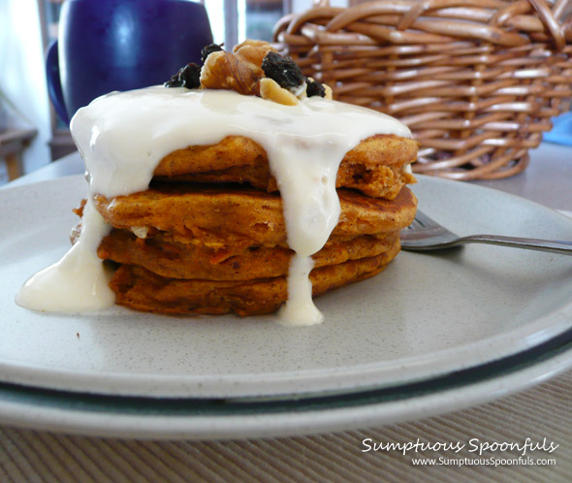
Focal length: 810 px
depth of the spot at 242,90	259 mm
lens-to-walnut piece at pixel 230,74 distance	259 mm
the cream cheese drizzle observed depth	235 mm
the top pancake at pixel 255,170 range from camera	243 mm
